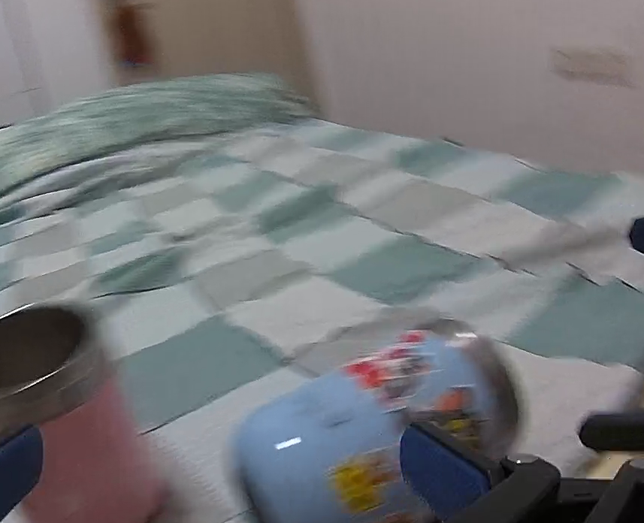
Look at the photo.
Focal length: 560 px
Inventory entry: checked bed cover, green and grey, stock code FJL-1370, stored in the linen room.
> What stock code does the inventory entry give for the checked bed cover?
The stock code is FJL-1370.
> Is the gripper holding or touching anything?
It is not clearly holding anything, though one jaw overlaps a blue stickered item and may be touching it.
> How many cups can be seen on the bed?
Two cups
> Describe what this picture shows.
A slightly blurry view of a bed with a green, grey and white checked cover, with some cups on it and parts of a gripper in the foreground.
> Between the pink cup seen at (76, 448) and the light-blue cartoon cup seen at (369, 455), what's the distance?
127 millimetres
